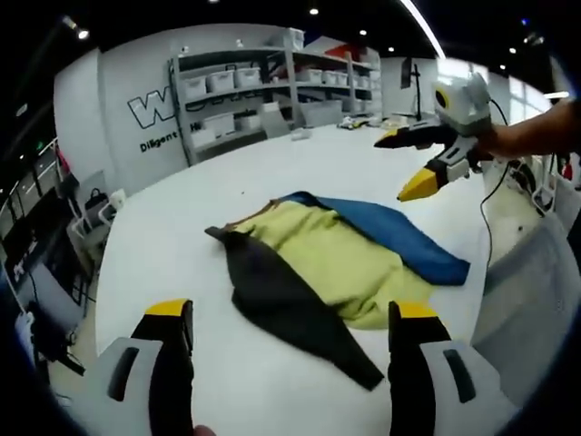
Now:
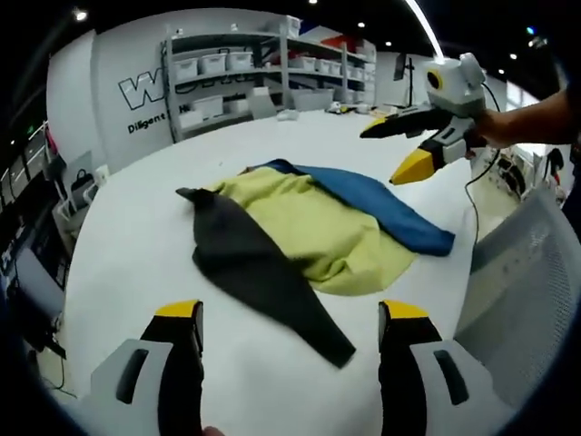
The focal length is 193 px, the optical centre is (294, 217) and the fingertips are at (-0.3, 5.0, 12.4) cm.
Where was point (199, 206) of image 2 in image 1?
[230, 247]
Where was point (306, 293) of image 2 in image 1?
[339, 328]
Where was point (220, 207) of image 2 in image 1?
[252, 250]
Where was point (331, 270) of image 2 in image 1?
[362, 309]
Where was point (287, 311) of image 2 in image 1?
[322, 344]
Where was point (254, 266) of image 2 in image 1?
[294, 310]
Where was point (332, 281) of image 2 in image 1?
[363, 318]
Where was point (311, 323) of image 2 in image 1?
[343, 352]
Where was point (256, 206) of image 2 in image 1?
[287, 248]
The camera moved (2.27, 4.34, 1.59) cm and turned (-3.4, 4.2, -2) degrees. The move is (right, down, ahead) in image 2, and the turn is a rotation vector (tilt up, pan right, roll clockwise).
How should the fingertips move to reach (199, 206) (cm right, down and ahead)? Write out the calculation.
Match in image 1: (230, 247)
Lens distortion: too large to triangulate
Estimated depth ≈ 28.4 cm
Right of the camera ≈ -15.3 cm
Down from the camera ≈ -1.8 cm
From the fingertips = (right, down, depth) - fingertips = (-15.3, -1.8, 28.4) - (-0.3, 5.0, 12.4) = (-15.0, -6.8, 16.0) cm
Between the fingers? no
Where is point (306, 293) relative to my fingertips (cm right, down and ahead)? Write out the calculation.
Match in image 1: (339, 328)
Lens distortion: too large to triangulate
Estimated depth ≈ 17.0 cm
Right of the camera ≈ 1.1 cm
Down from the camera ≈ 7.1 cm
From the fingertips = (right, down, depth) - fingertips = (1.1, 7.1, 17.0) - (-0.3, 5.0, 12.4) = (1.4, 2.1, 4.6) cm
Between the fingers? no
